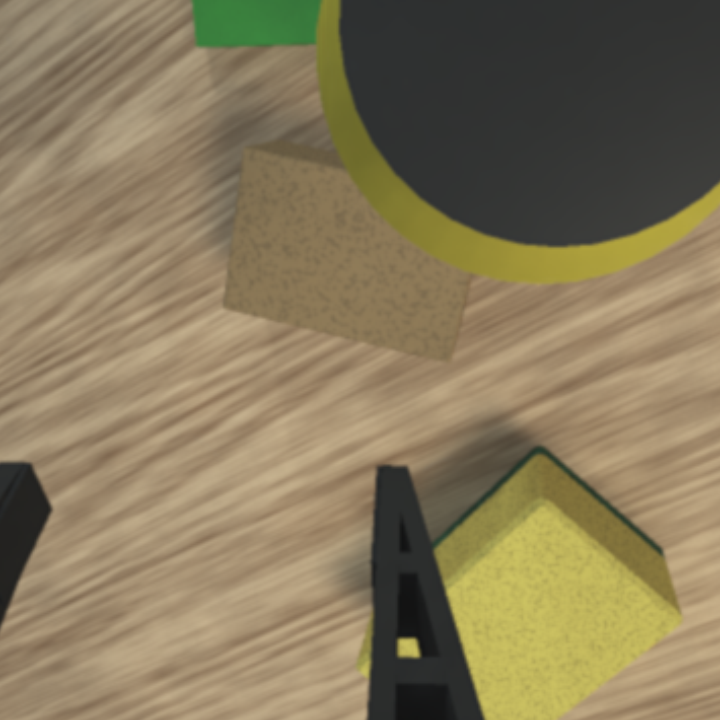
[request] As seen in the photo, which lies farther from the camera: the bottle at (562, 21) or the sponge at (546, 597)?
[1] the bottle
[2] the sponge
[reply] 2
[request] Camera-to-box at (335, 258) range?
[1] 229 millimetres
[2] 131 millimetres
[reply] 1
[request] Where along the depth axis is the point at (280, 274), counting from the camera?
[1] 235 millimetres
[2] 115 millimetres
[reply] 1
[request] So how far away from us is the point at (520, 420) in this picture?
[1] 86 millimetres
[2] 154 millimetres
[3] 274 millimetres
[reply] 3
[request] What's the distance from my viewpoint to the point at (39, 629)?
[1] 664 millimetres
[2] 1211 millimetres
[3] 364 millimetres
[reply] 3
[request] depth of the point at (276, 599)
[1] 210 millimetres
[2] 135 millimetres
[3] 329 millimetres
[4] 513 millimetres
[reply] 3
[request] Which object has the greater depth, the point at (499, 690) or the point at (394, 240)?
[1] the point at (394, 240)
[2] the point at (499, 690)
[reply] 2
[request] how far away is the point at (333, 595) from the camera in this shot
[1] 321 millimetres
[2] 191 millimetres
[3] 114 millimetres
[4] 540 millimetres
[reply] 1
